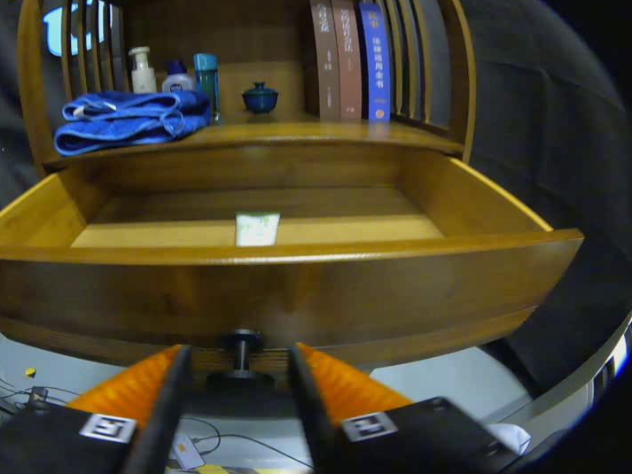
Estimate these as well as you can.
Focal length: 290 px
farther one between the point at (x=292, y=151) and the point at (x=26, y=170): The point at (x=26, y=170)
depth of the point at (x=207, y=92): 41.3 centimetres
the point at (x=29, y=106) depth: 17.7 centimetres
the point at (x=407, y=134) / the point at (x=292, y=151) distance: 16.9 centimetres
